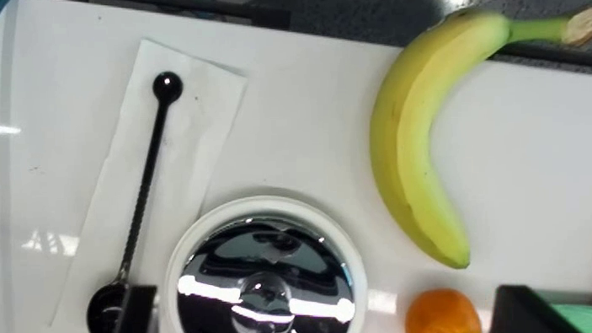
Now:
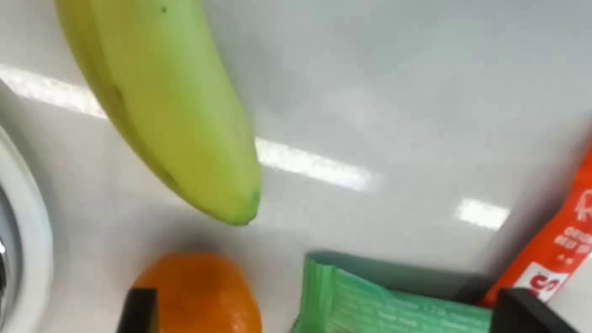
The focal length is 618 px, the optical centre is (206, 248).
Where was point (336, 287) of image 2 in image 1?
hidden
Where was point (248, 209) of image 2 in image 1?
[466, 259]
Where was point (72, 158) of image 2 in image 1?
[372, 248]
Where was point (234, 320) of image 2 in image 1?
[467, 317]
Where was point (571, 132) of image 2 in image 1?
out of view
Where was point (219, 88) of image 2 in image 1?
[446, 202]
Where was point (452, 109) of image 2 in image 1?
[555, 203]
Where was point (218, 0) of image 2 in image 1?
[436, 170]
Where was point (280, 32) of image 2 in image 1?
[465, 180]
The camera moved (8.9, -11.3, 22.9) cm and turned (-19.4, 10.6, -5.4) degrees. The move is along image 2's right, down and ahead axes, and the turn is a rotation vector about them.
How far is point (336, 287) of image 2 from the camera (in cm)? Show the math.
Same point in image 1: hidden, so can't triangulate
Estimated depth ≈ 22.9 cm
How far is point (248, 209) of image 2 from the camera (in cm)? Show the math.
Same point in image 1: (466, 259)
Lens distortion: small
With the camera's turn undone = (466, 259) rotated by (19.4, -10.6, 5.4) degrees = (355, 68)
Parallax in y = 68 - 209 = -141 px
Pixels from centre = 68 - 248 = -180 px
Depth = (focal length * move down - pixels from centre * move ahead) / parallax = (618 * (-11.3) - (-180) * 22.9) / (-141) = (-6983.4 - (-4122)) / (-141) = -2861.4 / (-141) = 20.3 cm
